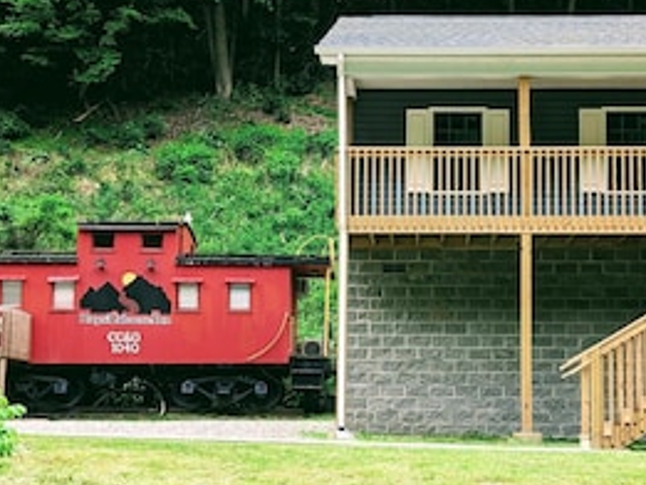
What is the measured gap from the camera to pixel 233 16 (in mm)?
46046

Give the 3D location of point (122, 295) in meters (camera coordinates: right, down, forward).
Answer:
(-3.57, 0.96, 23.06)

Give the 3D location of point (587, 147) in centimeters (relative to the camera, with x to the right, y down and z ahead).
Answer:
(405, -146, 1917)

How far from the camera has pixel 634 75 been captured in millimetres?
19703

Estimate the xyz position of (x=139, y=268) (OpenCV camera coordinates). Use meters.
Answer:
(-3.27, 0.48, 23.13)

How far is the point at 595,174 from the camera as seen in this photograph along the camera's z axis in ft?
64.9

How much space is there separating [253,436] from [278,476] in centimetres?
679

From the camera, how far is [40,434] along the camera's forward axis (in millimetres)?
13937

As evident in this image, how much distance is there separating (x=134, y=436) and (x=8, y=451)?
263 inches

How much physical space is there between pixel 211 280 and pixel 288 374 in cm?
222

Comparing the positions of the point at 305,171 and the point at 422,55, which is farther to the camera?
the point at 305,171

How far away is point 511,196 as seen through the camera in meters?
19.5

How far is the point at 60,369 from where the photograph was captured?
23340 mm

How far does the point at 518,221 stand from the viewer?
18.5 metres

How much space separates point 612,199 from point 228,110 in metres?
23.4

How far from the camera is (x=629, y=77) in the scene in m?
20.0

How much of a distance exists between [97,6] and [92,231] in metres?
20.0

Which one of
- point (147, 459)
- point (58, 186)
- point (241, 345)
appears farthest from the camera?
point (58, 186)

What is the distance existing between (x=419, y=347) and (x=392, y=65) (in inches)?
176

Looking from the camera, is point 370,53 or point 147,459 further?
point 370,53

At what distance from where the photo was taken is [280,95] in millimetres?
42573

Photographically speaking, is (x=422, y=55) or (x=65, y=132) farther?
(x=65, y=132)

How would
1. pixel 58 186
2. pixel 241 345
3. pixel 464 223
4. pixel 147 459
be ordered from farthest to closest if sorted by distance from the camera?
pixel 58 186
pixel 241 345
pixel 464 223
pixel 147 459
